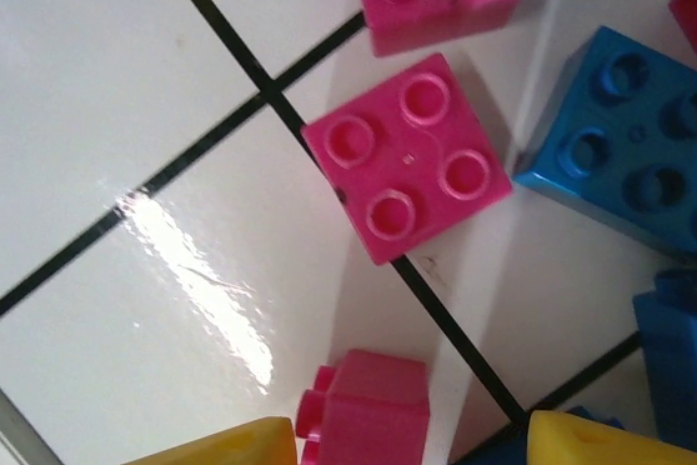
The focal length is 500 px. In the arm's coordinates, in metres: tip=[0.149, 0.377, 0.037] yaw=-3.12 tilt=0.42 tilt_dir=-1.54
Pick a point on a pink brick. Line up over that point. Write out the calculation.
Pink brick: at (362, 454)
Going straight down, the gripper lands at: (410, 441)
Error right in the image ≈ -0.008 m
Error up in the image ≈ -0.001 m
Image right, in the arm's axes = (cos(yaw), sin(yaw)) = (cos(-3.12), sin(-3.12)) = (-1.000, -0.022)
Image up, in the arm's axes = (-sin(yaw), cos(yaw)) = (0.022, -1.000)
Move = error right × image right + error up × image up = -0.008 × (-1.000, -0.022) + (-0.001) × (0.022, -1.000) = (0.008, 0.001) m
New position = tip + move = (0.149, 0.377) + (0.008, 0.001) = (0.157, 0.378) m
Distance to move = √(0.008² + 0.001²) = 0.008 m
Lined up to begin with (within 0.02 m)? 0.008 < 0.02, so yes
